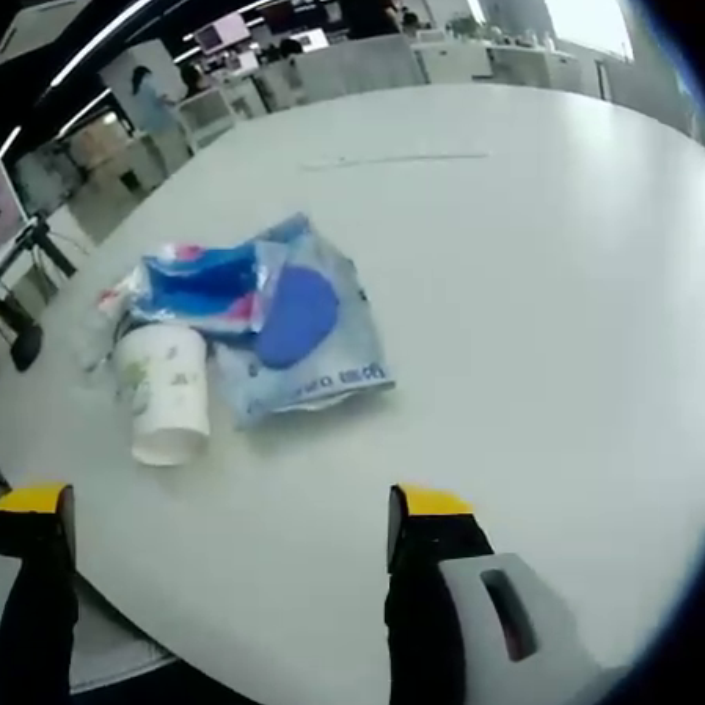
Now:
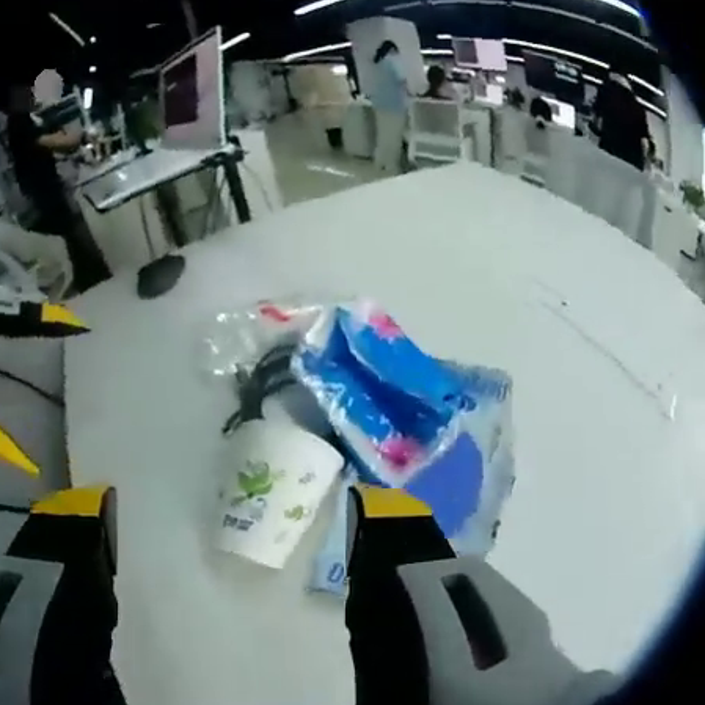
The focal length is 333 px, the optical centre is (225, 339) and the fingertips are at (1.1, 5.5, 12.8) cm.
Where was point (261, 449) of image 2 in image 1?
[126, 356]
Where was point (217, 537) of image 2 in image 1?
[133, 436]
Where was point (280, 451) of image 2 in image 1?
[138, 348]
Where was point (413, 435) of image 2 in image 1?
[249, 291]
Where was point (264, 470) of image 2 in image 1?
[134, 365]
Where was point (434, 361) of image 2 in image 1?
[239, 247]
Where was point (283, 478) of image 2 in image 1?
[151, 361]
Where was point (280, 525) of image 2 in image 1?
[172, 393]
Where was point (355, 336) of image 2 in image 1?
[168, 266]
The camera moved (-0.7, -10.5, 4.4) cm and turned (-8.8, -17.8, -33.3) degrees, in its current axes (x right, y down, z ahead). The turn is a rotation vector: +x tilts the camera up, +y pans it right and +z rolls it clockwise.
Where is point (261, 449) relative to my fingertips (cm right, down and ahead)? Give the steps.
In image 1: (126, 356)
Lens distortion: small
Corrected for the turn = (126, 356) rotated by (8.8, 17.8, 33.3) degrees = (247, 281)
Shift in y = 281 − 449 = -168 px
Pixels from centre = 281 − 339 = -58 px
Depth = (focal length × move down − pixels from centre × move ahead) / shift = (333 × (-10.5) − (-58) × 4.4) / (-168) = (-3496.5 − (-255.2)) / (-168) = -3241.3 / (-168) = 19.3 cm
Right of the camera ≈ 2.2 cm
Down from the camera ≈ 6.7 cm
From the fingertips = (right, down, depth) − fingertips = (2.2, 6.7, 19.3) − (1.1, 5.5, 12.8) = (1.1, 1.2, 6.5) cm
Between the fingers? no
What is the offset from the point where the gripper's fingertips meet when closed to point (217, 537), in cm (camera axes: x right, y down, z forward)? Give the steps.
In image 1: (133, 436)
Lens distortion: too large to triangulate
Depth ≈ 16.4 cm
Right of the camera ≈ -0.5 cm
Down from the camera ≈ 11.2 cm
From the fingertips = (right, down, depth) − fingertips = (-0.5, 11.2, 16.4) − (1.1, 5.5, 12.8) = (-1.6, 5.7, 3.6) cm
Between the fingers? no
